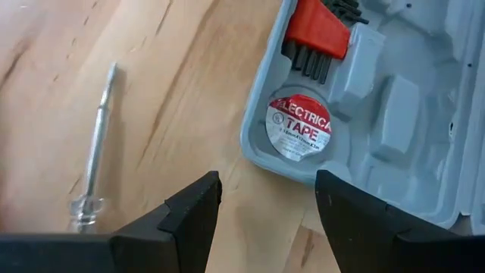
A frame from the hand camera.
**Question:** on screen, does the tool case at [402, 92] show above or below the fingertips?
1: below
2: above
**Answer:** 2

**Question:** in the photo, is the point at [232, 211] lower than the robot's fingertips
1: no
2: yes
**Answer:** 2

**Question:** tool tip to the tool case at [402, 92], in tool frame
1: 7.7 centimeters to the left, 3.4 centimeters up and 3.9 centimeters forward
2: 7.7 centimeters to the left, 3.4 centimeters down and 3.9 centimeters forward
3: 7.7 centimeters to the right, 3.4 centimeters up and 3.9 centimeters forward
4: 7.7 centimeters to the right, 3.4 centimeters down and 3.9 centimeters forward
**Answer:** 3

